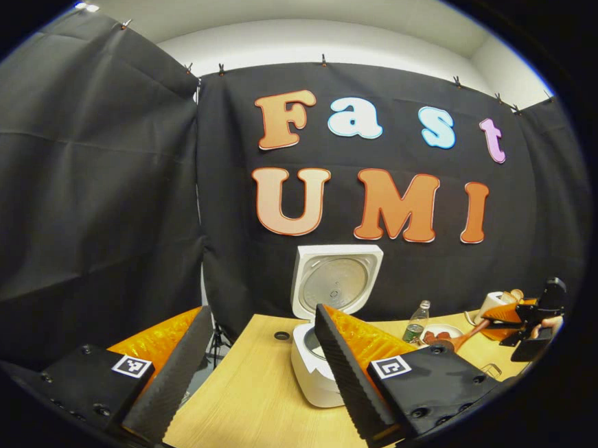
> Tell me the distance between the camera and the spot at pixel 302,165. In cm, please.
approximately 88.4 centimetres
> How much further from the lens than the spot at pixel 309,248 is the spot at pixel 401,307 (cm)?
approximately 34.1 centimetres
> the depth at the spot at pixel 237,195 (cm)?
approximately 97.2 centimetres
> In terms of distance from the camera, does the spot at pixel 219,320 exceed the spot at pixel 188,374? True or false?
true
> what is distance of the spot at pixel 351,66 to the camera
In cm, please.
approximately 81.5 centimetres
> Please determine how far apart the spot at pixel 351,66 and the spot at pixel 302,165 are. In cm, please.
approximately 67.9 centimetres
